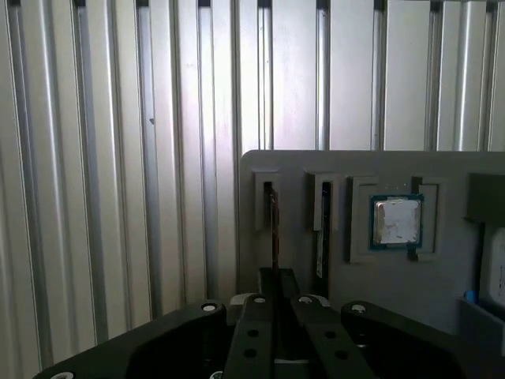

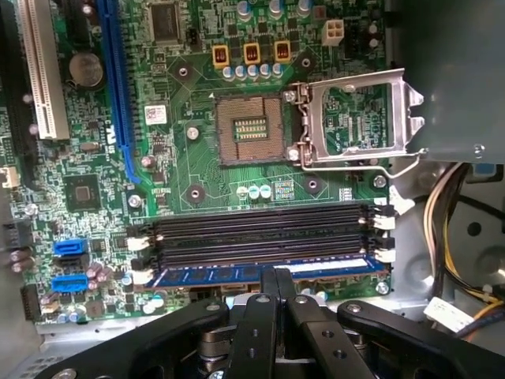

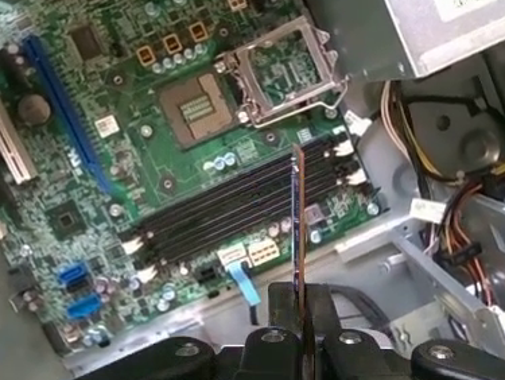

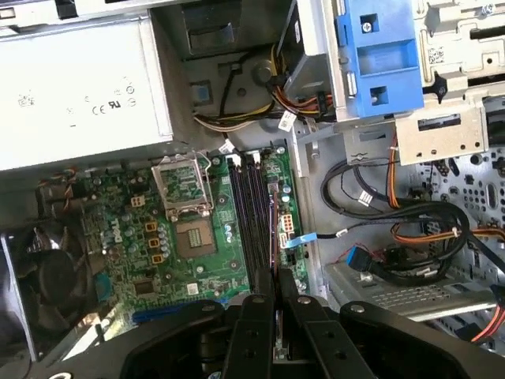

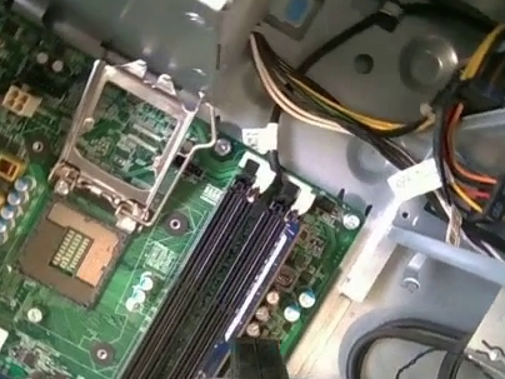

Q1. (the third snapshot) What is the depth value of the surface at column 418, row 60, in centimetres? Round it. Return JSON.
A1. {"estimate_cm": 21}

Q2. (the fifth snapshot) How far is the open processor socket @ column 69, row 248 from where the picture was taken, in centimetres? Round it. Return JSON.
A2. {"estimate_cm": 23}

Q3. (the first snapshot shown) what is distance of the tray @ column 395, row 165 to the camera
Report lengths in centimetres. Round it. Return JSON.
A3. {"estimate_cm": 21}

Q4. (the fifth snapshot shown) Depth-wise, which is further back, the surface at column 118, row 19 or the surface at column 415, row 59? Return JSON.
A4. {"estimate": "surface at column 415, row 59"}

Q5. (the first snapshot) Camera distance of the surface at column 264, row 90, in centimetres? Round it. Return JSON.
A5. {"estimate_cm": 21}

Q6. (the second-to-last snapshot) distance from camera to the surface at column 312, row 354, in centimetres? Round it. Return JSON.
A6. {"estimate_cm": 8}

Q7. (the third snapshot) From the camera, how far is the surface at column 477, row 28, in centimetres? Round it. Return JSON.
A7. {"estimate_cm": 21}

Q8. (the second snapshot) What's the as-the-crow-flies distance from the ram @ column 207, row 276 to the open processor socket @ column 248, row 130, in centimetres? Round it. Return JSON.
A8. {"estimate_cm": 9}

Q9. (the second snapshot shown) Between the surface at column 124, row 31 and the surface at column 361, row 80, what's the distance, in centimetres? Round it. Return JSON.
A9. {"estimate_cm": 14}

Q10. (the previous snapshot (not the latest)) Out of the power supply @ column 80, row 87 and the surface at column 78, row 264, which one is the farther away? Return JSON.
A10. {"estimate": "surface at column 78, row 264"}

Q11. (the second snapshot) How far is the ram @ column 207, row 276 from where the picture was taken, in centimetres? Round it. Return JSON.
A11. {"estimate_cm": 19}

